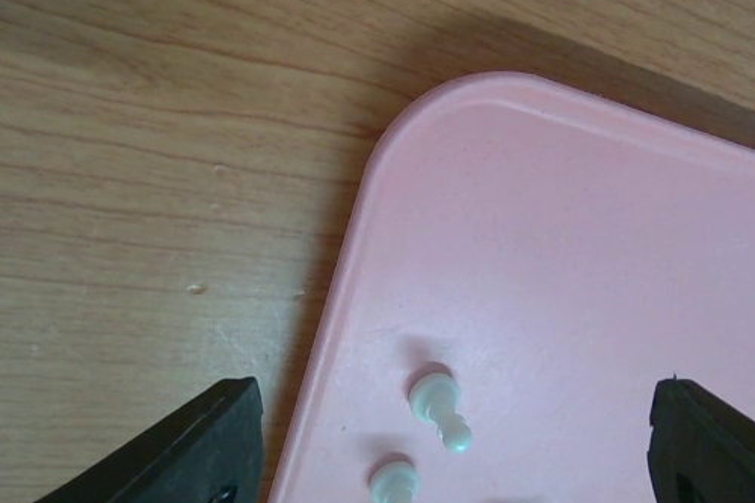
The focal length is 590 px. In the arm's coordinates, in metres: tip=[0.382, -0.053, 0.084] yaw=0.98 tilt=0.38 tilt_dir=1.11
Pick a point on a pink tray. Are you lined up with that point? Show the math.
Pink tray: at (554, 243)
Where the gripper would land: (364, 248)
Gap right in the image ≈ 0.058 m
Gap up in the image ≈ -0.011 m
Image right, in the arm's axes = (cos(yaw), sin(yaw)) = (cos(0.98), sin(0.98)) = (0.557, 0.830)
Image up, in the arm's axes = (-sin(yaw), cos(yaw)) = (-0.830, 0.557)
Move = gap right · image right + gap up · image up = 0.058 · (0.557, 0.830) + (-0.011) · (-0.830, 0.557) = (0.041, 0.042) m
Goal = tip + move = (0.382, -0.053) + (0.041, 0.042) = (0.423, -0.011) m
Length of the move = √(0.041² + 0.042²) = 0.059 m
Lined up (within 0.02 m)? 0.059 ≥ 0.02, so no
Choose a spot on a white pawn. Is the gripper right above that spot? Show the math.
White pawn: at (434, 396)
Where the gripper would land: (364, 248)
Gap right in the image ≈ 0.017 m
Gap up in the image ≈ -0.050 m
Image right, in the arm's axes = (cos(yaw), sin(yaw)) = (cos(0.98), sin(0.98)) = (0.557, 0.830)
Image up, in the arm's axes = (-sin(yaw), cos(yaw)) = (-0.830, 0.557)
Move = gap right · image right + gap up · image up = 0.017 · (0.557, 0.830) + (-0.050) · (-0.830, 0.557) = (0.051, -0.014) m
Goal = tip + move = (0.382, -0.053) + (0.051, -0.014) = (0.433, -0.067) m
Length of the move = √(0.051² + (-0.014)²) = 0.053 m
Lined up (within 0.02 m)? 0.053 ≥ 0.02, so no
